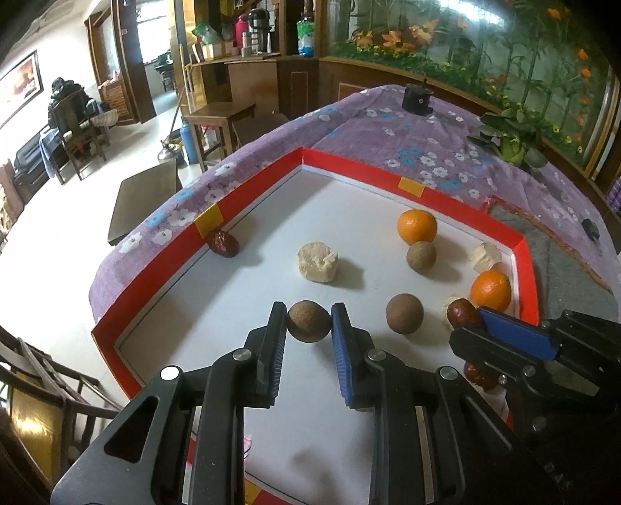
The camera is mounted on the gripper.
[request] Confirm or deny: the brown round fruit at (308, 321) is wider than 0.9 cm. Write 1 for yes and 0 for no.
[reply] 1
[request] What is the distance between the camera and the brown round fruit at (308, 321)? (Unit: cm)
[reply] 10.6
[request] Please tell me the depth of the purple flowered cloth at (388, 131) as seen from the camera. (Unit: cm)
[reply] 34.0
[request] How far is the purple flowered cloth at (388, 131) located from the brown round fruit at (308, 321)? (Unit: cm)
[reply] 35.4
